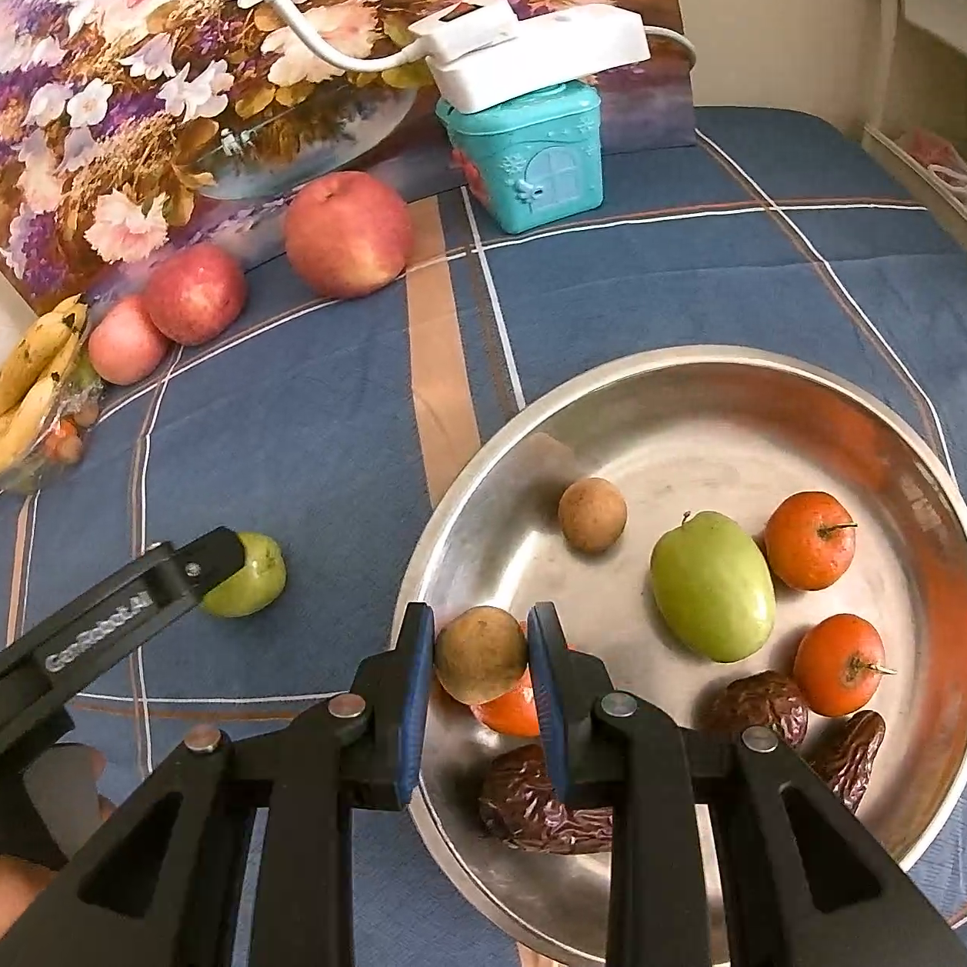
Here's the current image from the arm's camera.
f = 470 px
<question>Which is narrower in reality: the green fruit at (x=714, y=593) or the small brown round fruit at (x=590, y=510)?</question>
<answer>The small brown round fruit.</answer>
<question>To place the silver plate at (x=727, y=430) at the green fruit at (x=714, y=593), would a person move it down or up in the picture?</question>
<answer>Down.</answer>
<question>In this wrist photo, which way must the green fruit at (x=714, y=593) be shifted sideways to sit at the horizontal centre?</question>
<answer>Left.</answer>
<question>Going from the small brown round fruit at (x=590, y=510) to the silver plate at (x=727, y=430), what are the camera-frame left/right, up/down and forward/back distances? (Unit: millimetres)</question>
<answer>Right: 61 mm, up: 31 mm and forward: 9 mm.</answer>
